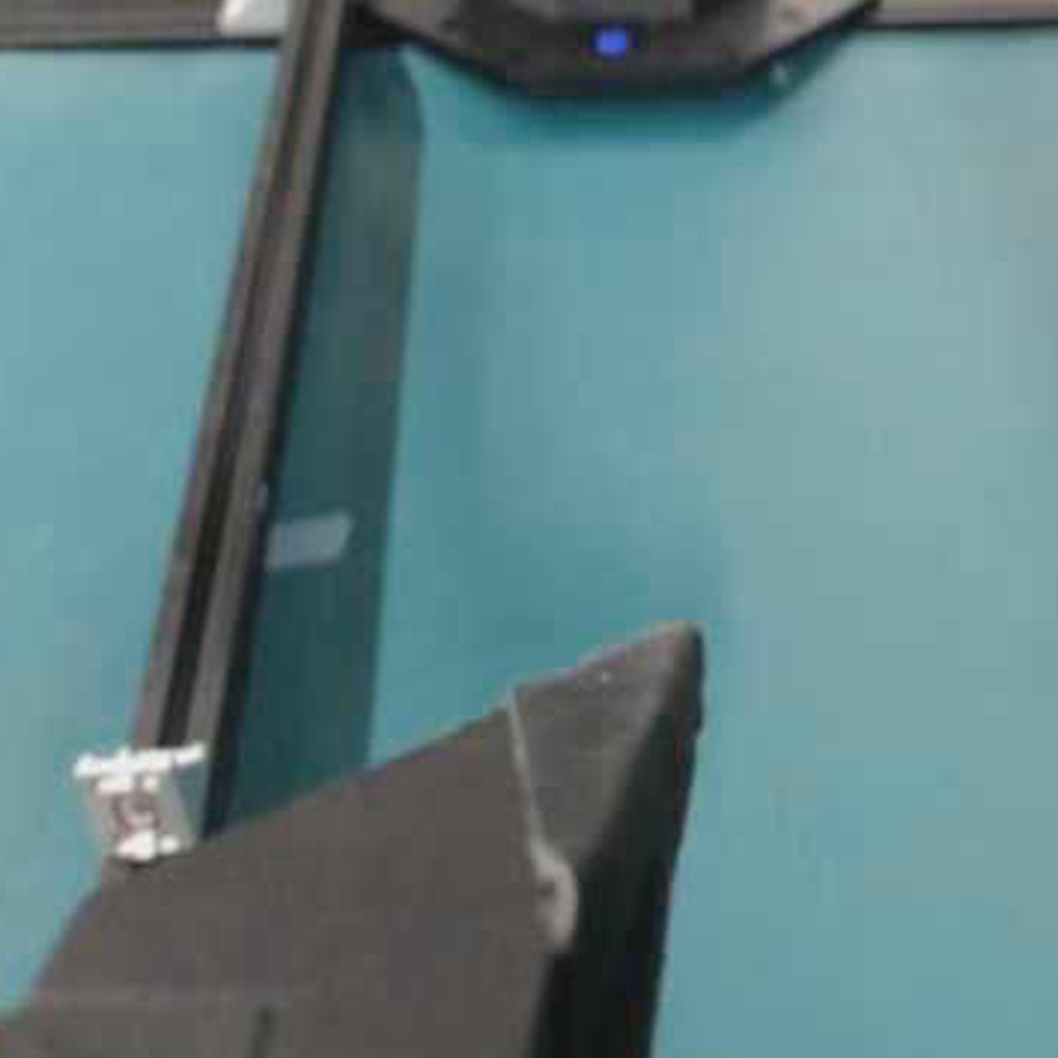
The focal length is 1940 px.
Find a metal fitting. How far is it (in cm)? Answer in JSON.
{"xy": [141, 797], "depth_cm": 39.6}
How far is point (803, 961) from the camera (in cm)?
43.3
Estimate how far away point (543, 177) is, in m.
0.69
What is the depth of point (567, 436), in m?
0.58
